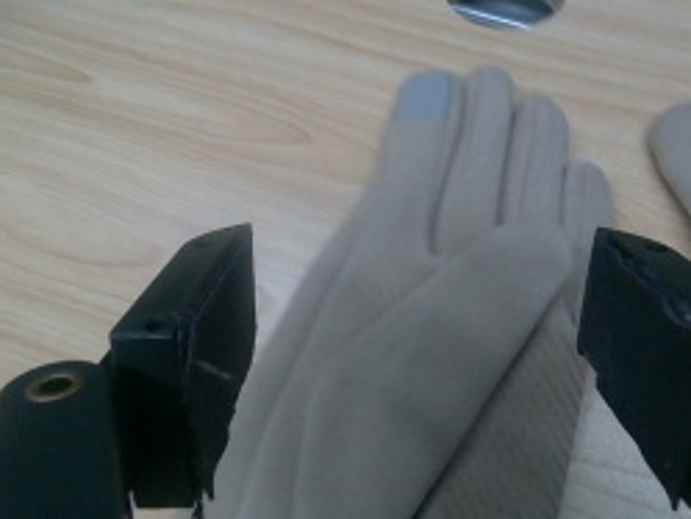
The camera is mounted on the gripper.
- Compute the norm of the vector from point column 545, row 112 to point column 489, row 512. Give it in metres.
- 0.131 m
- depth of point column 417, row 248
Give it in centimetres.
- 18.3 cm
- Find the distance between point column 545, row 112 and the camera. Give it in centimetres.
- 20.4 cm
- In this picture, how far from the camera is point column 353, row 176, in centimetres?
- 20.7 cm
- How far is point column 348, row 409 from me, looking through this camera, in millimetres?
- 153 mm
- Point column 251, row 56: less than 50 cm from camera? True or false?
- true
